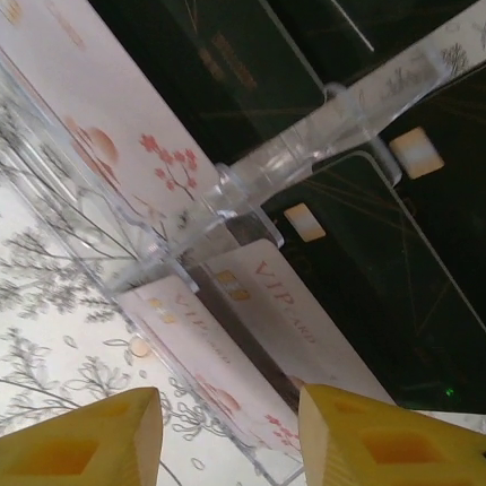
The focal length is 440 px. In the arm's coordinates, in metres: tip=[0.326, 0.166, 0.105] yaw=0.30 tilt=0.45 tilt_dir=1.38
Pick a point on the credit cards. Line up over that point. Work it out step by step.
Credit cards: at (291, 319)
Going straight down, the gripper lands at: (191, 336)
Offset right in the picture ~ 0.026 m
Offset up in the picture ~ 0.010 m
Picture right, in the arm's axes = (cos(yaw), sin(yaw)) = (cos(0.30), sin(0.30)) = (0.955, 0.296)
Picture up, in the arm's axes = (-sin(yaw), cos(yaw)) = (-0.296, 0.955)
Move = offset right * picture right + offset up * picture up = 0.026 * (0.955, 0.296) + 0.010 * (-0.296, 0.955) = (0.022, 0.017) m
Goal = tip + move = (0.326, 0.166) + (0.022, 0.017) = (0.348, 0.183) m
Length of the move = sqrt(0.022**2 + 0.017**2) = 0.028 m
Lined up to begin with (within 0.02 m)? 0.028 >= 0.02, so no
